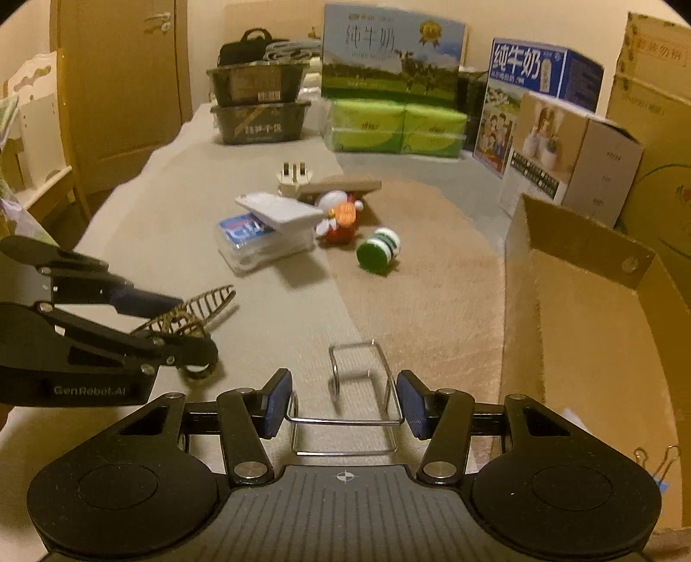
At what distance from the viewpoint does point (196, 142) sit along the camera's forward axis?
0.586 metres

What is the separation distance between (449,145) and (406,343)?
0.484 metres

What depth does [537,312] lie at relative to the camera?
0.165 m

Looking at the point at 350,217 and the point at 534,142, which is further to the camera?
the point at 534,142

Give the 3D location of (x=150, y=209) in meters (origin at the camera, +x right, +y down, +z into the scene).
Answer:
(-0.253, -0.119, 0.361)

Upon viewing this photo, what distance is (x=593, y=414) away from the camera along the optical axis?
176mm

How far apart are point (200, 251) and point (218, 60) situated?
1.453m

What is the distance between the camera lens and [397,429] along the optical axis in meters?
0.176

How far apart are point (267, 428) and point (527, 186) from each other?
0.416 meters

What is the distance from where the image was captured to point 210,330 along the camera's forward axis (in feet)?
0.730

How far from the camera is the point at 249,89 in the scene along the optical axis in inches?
19.65

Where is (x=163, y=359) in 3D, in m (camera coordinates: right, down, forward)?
(-0.085, 0.028, 0.135)

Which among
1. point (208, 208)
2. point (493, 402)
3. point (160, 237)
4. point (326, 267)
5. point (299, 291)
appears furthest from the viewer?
point (208, 208)

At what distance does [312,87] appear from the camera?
22.50 inches

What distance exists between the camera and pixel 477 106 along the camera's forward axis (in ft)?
1.819

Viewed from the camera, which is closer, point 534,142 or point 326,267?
point 326,267

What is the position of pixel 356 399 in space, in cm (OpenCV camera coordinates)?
(0.8, 6.0, 19.0)

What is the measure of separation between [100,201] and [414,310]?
205.6 cm

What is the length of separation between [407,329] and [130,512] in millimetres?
215

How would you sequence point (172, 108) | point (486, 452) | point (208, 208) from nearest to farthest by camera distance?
point (486, 452) < point (208, 208) < point (172, 108)

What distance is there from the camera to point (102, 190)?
156.0 centimetres

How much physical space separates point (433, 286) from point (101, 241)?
37.5 cm

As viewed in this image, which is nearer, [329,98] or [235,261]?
[235,261]
